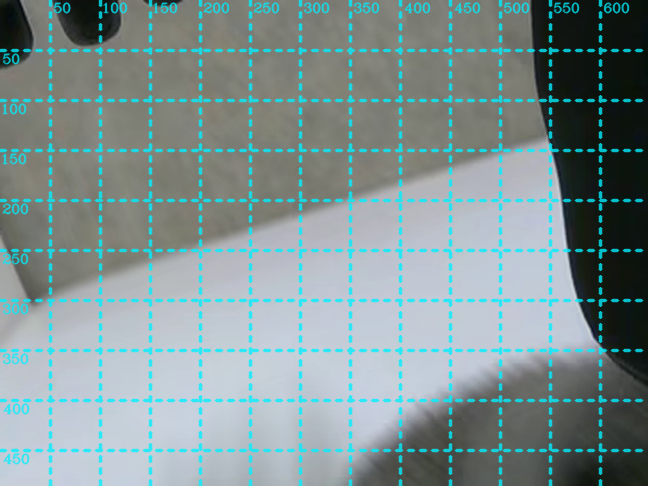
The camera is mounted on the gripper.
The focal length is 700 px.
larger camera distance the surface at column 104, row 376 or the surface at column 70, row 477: the surface at column 104, row 376
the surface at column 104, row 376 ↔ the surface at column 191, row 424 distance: 13.4 cm
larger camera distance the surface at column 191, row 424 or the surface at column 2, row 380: the surface at column 2, row 380
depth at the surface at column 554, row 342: 38.7 cm
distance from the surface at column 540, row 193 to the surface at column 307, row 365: 29.6 cm
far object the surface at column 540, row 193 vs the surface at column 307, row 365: the surface at column 540, row 193
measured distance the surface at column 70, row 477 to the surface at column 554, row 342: 28.0 cm
